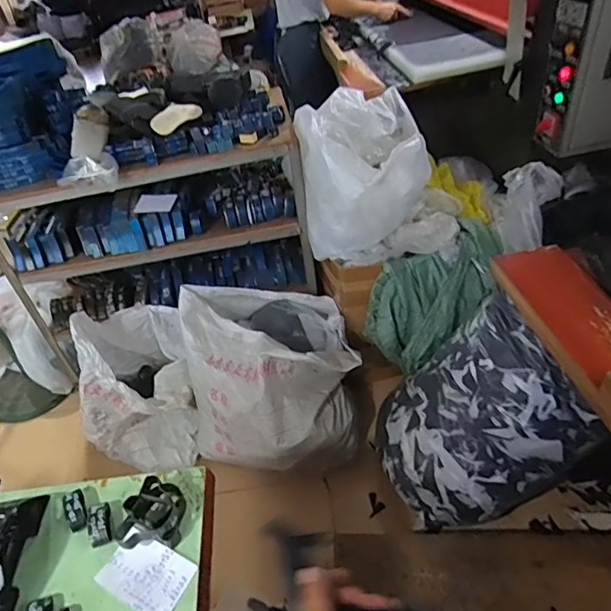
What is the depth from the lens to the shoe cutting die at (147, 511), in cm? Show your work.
Edge pixels: (152, 475), (152, 538)
Actual size across the view ≈ 11.6 cm
Apparent size = 538 - 475 = 63 px
Focal length ≈ 480 px
Depth = focal length × actual size / apparent size = 480 × 11.6 / 63 = 88.4 cm
